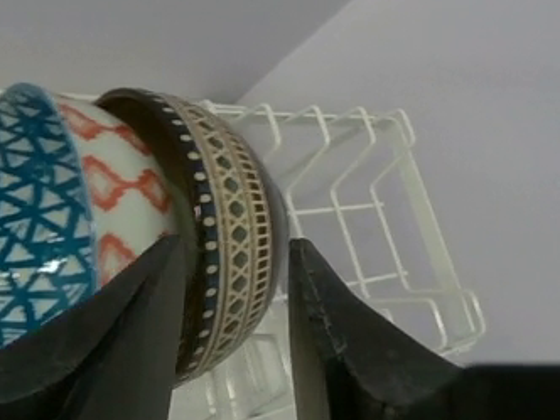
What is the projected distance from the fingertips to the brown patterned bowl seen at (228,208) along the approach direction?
4.8 cm

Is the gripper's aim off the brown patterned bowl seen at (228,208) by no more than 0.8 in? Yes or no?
No

